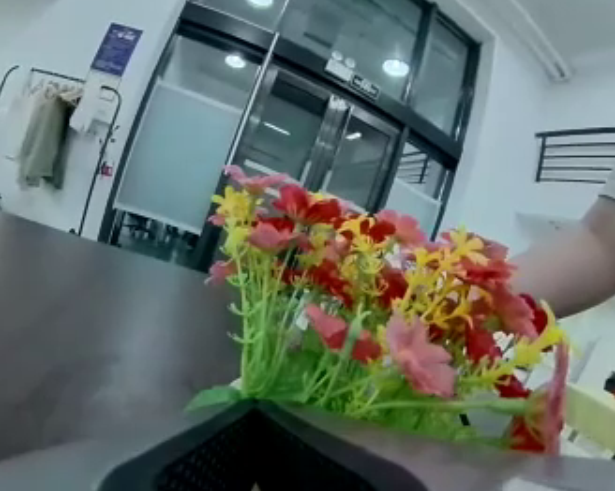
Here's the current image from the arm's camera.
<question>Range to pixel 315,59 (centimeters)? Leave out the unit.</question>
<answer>256.0</answer>
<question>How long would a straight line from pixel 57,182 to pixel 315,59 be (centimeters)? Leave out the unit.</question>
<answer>256.4</answer>
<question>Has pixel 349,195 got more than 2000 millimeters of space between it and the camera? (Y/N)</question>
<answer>Y</answer>
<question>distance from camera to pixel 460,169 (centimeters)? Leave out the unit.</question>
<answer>334.8</answer>
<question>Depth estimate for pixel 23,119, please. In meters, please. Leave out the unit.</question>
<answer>1.236</answer>
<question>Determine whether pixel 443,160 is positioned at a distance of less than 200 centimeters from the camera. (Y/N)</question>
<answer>N</answer>
